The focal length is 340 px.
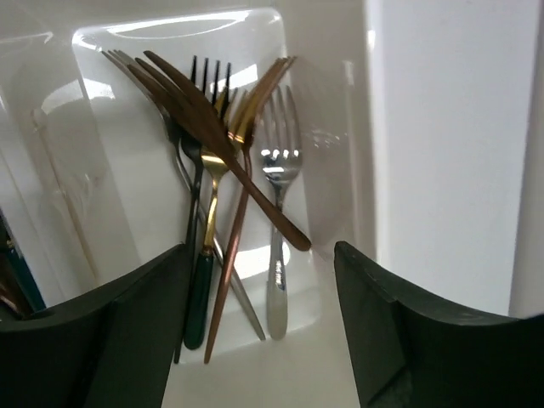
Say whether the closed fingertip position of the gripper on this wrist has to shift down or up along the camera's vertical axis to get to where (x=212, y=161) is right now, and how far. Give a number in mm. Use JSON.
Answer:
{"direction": "up", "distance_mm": 47}

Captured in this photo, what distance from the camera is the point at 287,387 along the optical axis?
0.813 ft

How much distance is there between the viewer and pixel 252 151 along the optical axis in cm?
21.9

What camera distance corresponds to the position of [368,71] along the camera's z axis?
140 millimetres

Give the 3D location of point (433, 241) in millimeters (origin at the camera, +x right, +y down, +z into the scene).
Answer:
(142, 31, 296)

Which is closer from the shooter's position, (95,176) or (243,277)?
(95,176)

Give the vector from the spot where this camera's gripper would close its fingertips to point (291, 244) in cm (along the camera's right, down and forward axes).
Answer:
(1.9, 0.9, 9.9)

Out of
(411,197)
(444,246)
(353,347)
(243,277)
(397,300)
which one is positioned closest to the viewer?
(397,300)

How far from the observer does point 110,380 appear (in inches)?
3.05

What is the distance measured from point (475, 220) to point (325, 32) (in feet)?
0.762

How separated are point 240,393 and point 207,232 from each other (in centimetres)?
13.8

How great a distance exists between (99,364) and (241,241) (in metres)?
0.167

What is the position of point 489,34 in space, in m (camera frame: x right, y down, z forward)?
(0.164, -0.131, 0.253)

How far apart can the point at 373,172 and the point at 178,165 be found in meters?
0.118

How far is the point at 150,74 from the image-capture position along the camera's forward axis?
185 mm

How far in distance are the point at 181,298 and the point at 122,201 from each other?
0.100m

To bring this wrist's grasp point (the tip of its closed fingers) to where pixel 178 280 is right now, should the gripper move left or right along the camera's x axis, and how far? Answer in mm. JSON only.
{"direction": "left", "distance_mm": 32}

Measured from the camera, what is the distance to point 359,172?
167 millimetres

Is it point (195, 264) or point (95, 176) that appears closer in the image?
point (95, 176)

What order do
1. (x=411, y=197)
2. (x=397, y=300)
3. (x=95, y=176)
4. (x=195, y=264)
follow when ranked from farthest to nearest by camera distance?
1. (x=411, y=197)
2. (x=195, y=264)
3. (x=95, y=176)
4. (x=397, y=300)

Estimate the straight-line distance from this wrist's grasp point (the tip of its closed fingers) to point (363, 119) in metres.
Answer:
0.075

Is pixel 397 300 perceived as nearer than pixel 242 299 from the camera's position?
Yes

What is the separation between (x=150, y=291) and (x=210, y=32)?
157 millimetres

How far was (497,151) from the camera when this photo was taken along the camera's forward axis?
0.288 m

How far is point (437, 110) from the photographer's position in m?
0.259

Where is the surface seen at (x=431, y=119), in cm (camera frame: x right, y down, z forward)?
(12.3, -6.8, 26.0)

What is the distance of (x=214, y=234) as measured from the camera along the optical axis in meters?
0.226
